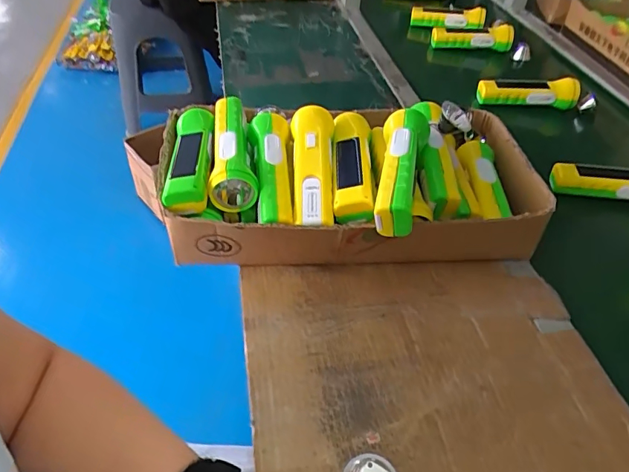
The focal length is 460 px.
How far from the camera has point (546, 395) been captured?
0.41m

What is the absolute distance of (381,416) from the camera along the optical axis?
1.306 feet

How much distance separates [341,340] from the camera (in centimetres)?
45.1

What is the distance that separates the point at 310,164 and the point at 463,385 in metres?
0.28

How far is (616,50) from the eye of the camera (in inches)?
35.64

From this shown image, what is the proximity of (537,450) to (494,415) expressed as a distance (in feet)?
0.13

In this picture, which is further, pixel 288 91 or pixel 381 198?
pixel 288 91

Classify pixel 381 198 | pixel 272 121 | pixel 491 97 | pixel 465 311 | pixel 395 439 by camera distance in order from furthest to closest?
1. pixel 491 97
2. pixel 272 121
3. pixel 465 311
4. pixel 381 198
5. pixel 395 439

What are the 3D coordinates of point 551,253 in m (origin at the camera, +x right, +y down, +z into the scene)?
(0.394, 0.030, 0.761)

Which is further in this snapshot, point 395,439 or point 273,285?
point 273,285

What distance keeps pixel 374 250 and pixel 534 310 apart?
0.18m

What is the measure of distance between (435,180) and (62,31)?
253.2 cm

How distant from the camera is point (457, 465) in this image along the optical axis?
0.37 meters

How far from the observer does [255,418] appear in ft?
1.28

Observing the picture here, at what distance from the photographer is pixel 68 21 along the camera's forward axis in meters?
2.33

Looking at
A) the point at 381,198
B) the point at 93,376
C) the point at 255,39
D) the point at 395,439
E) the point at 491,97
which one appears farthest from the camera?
the point at 255,39

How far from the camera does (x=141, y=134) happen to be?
1.37 metres

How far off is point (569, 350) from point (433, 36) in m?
0.77

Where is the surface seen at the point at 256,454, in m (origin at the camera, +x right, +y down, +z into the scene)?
(-0.047, 0.177, 0.371)

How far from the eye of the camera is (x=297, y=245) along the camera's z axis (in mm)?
485

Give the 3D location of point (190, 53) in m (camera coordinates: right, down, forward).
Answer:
(-0.448, -0.661, 1.652)

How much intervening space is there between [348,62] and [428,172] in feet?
1.37

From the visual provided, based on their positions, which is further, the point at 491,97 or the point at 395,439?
the point at 491,97
